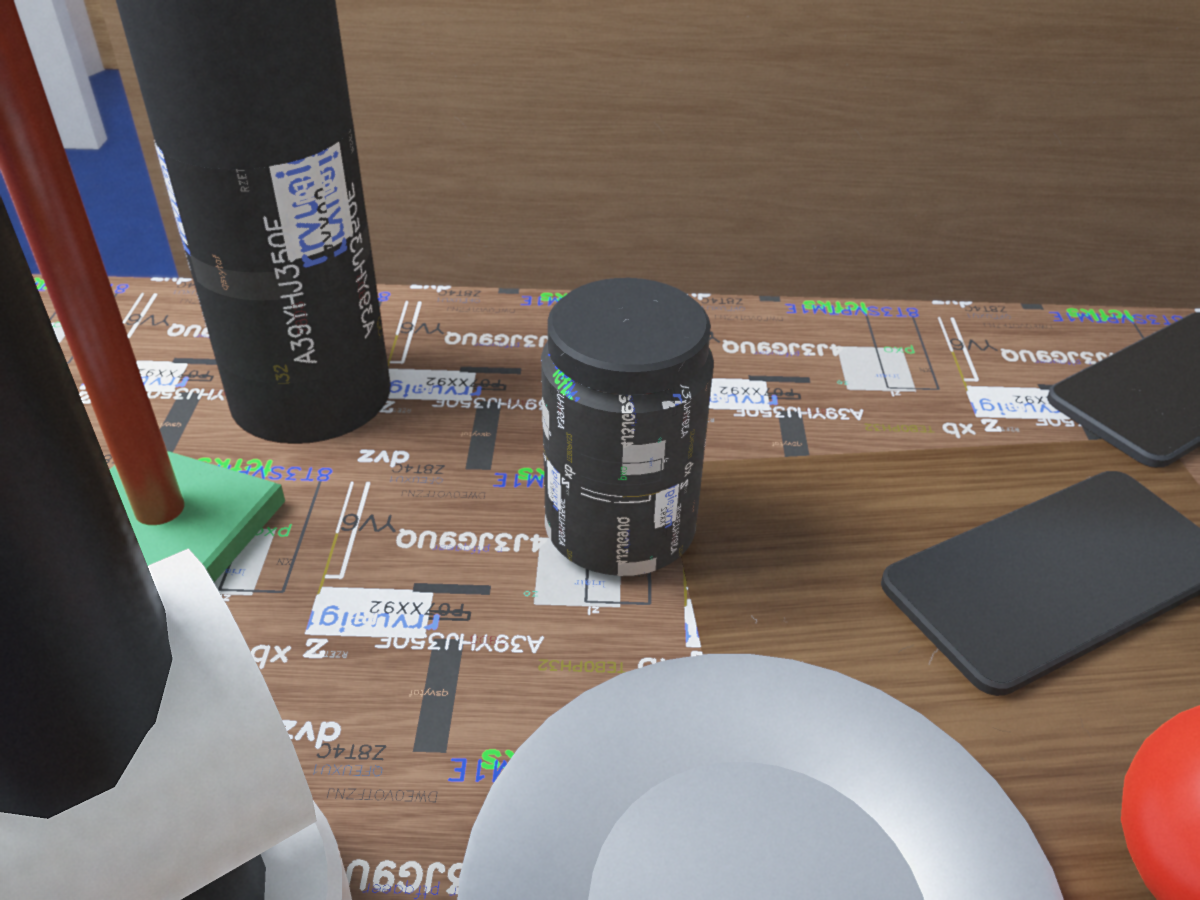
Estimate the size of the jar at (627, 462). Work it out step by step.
Physical span ≈ 13.2 cm
Edge pixels: (627, 278), (627, 575)
Span in the image = 575 − 278 = 297 px
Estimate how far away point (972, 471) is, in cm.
53.9
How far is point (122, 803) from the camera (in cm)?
24.2
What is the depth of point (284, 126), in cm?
44.1
